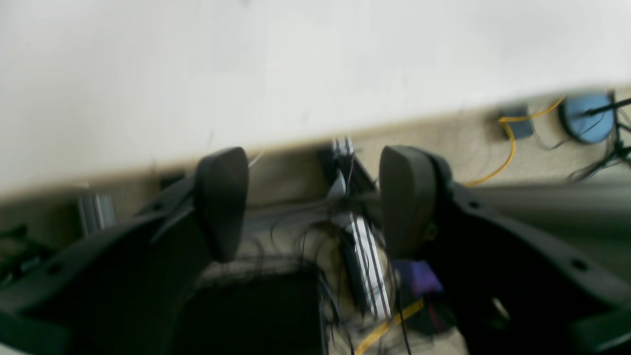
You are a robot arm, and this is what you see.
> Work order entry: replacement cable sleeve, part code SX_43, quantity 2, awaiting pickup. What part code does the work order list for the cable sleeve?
SX_43
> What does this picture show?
It shows a blurry view of two dark gripper fingers at the edge of a white surface, with tangled cables and other items on the floor below.
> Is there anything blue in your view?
Yes, a round blue object.
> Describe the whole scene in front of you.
I'm looking past the edge of a pale, nearly bare tabletop, with two dark, rounded gripper fingers reaching in from the bottom of my view. Beyond the edge, the floor is cluttered with black and yellow cables, some silvery striped objects and a large black shape. On the right there is a round blue object with dark cables near it, and most of the view is blurry.
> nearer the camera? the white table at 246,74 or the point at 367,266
The white table is closest.
